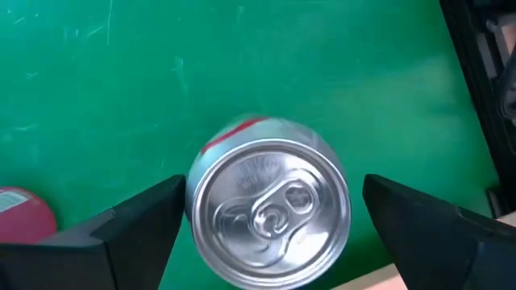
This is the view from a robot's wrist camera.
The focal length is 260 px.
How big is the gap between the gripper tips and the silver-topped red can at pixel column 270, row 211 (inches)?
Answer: 0.7 inches
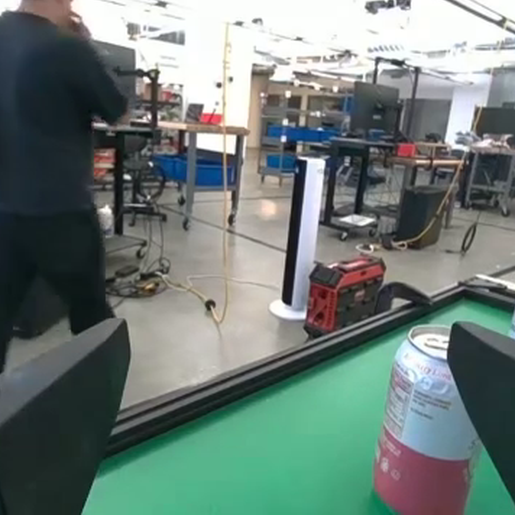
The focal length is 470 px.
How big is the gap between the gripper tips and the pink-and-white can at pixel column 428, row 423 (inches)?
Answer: 8.4 inches
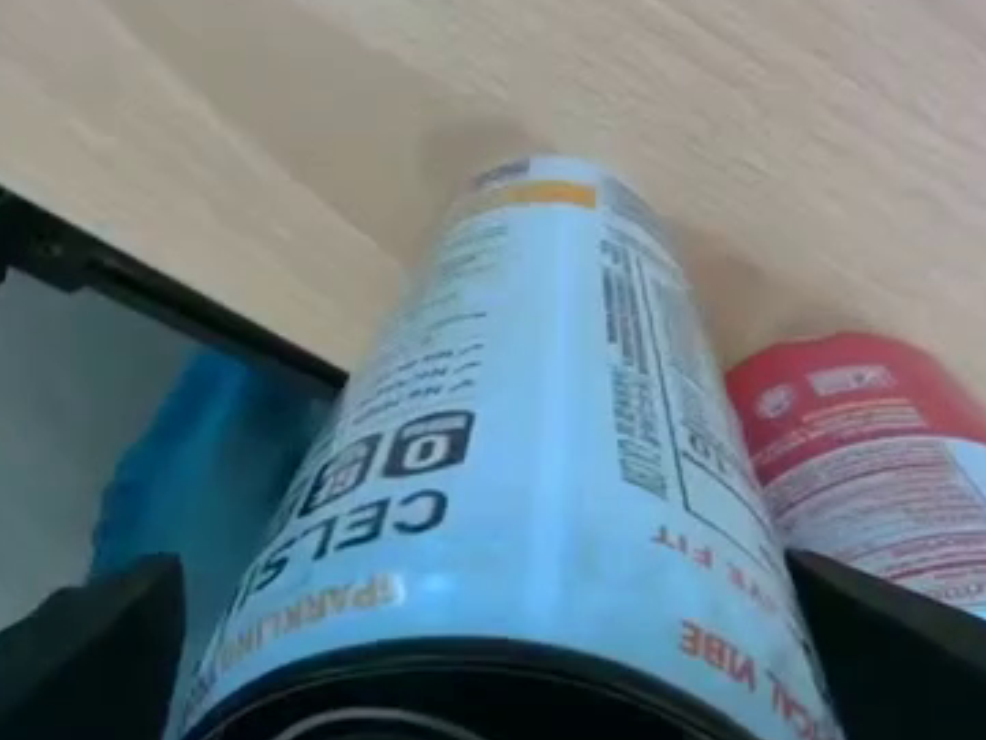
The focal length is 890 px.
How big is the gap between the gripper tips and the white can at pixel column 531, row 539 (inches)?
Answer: 1.3 inches
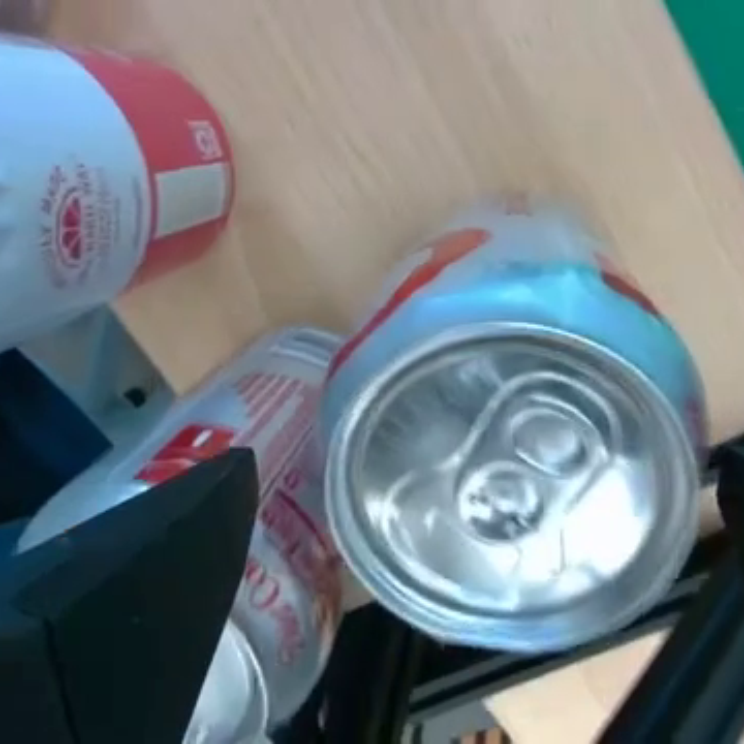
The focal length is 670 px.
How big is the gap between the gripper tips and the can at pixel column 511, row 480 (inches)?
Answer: 0.4 inches
